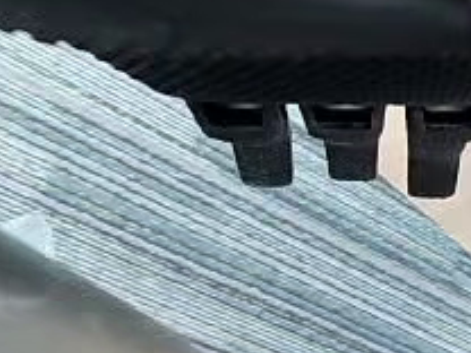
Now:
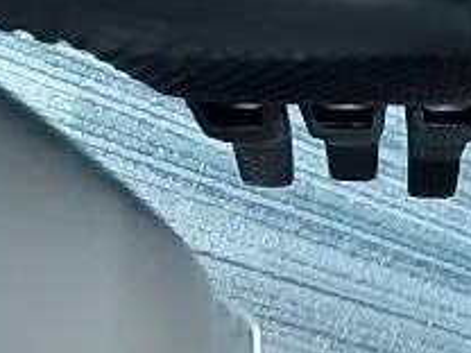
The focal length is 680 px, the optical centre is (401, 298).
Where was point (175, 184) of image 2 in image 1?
[142, 259]
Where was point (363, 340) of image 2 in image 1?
out of view
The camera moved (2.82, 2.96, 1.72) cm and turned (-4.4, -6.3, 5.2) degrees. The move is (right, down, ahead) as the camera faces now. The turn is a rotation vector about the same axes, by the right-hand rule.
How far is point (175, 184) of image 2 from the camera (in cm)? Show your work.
Match in image 1: (142, 259)
Lens distortion: small
Without the rotation = (142, 259) rotated by (4.4, 6.3, -5.2) degrees = (218, 228)
Parallax in y = 228 - 184 = 44 px
Pixels from centre = 228 - 298 = -70 px
Depth = (focal length * move down - pixels from centre * move ahead) / parallax = (680 * 2.96 - (-70) * 1.72) / 44 = (2012.8 - (-120.4)) / 44 = 2133.2 / 44 = 48.5 cm
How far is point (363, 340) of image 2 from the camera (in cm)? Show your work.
Match in image 1: out of view, so can't triangulate
Depth by eye ≈ 54.1 cm
